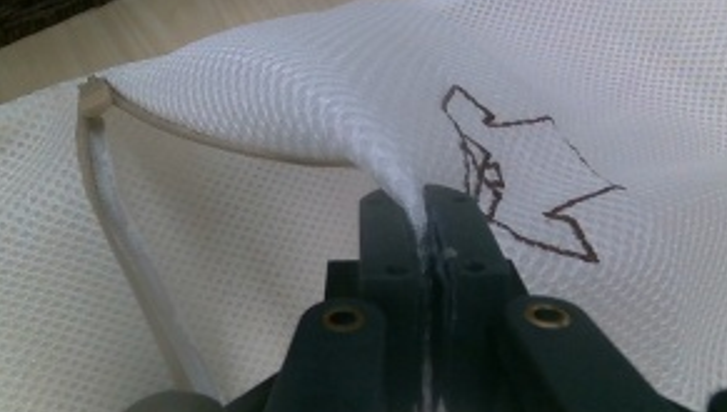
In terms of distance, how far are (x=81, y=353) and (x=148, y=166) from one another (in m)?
0.069

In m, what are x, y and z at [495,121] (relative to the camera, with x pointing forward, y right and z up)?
(0.233, 0.057, 0.037)

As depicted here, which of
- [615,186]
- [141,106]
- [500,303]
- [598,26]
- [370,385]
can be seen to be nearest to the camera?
[370,385]

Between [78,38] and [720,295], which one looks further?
[78,38]

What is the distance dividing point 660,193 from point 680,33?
9.9 centimetres

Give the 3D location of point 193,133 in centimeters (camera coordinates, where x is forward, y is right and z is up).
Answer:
(18.4, -5.8, 2.5)

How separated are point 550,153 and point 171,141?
0.152 m

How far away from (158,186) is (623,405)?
17.9cm

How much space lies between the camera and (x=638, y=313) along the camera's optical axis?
0.193 m

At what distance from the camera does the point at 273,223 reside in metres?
0.195

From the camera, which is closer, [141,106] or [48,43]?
[141,106]

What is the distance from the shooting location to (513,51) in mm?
263

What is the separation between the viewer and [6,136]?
202 mm

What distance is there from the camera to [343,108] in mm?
140

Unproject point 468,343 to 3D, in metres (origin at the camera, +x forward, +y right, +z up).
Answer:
(0.080, 0.015, -0.020)

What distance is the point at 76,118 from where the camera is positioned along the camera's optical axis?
0.204 metres

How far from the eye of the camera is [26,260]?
0.631 feet

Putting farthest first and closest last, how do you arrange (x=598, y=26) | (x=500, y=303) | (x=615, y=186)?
(x=598, y=26)
(x=615, y=186)
(x=500, y=303)

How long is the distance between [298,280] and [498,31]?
0.164 meters

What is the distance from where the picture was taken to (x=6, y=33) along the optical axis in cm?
29.1

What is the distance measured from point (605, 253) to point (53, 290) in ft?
0.656

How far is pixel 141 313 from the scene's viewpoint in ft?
0.638

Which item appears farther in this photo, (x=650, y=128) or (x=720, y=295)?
(x=650, y=128)
